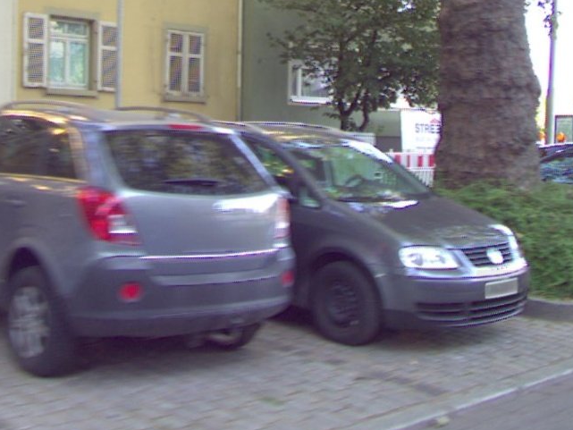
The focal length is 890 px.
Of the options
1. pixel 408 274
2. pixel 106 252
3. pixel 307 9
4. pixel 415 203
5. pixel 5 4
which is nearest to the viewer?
pixel 106 252

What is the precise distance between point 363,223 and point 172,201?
2.00 metres

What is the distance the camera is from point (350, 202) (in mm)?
7071

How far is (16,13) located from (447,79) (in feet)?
37.1

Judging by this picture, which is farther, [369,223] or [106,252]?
[369,223]

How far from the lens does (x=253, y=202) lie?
229 inches

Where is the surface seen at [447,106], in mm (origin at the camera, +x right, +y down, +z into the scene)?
(1816, -1208, 10526)

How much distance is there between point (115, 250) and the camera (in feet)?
17.3

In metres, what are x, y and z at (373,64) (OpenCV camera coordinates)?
(1.95, -3.35, 20.77)

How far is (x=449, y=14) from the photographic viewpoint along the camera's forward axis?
1025 cm

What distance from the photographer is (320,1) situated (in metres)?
22.7

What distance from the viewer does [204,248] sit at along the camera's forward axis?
5.54 m

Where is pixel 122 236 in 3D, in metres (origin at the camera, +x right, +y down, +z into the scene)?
(-0.97, 0.13, 5.19)

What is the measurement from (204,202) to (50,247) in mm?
1003

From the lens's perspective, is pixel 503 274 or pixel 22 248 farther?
pixel 503 274

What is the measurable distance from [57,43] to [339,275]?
1420cm

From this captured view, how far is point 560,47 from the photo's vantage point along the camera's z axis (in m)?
31.3

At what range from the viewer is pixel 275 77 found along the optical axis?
23.9 metres

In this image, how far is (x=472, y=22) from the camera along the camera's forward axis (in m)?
10.0

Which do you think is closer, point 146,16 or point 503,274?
point 503,274

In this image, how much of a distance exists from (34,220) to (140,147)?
2.85ft

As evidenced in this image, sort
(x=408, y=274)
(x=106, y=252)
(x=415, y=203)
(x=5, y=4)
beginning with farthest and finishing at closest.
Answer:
(x=5, y=4) → (x=415, y=203) → (x=408, y=274) → (x=106, y=252)

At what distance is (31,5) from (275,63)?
7.42m
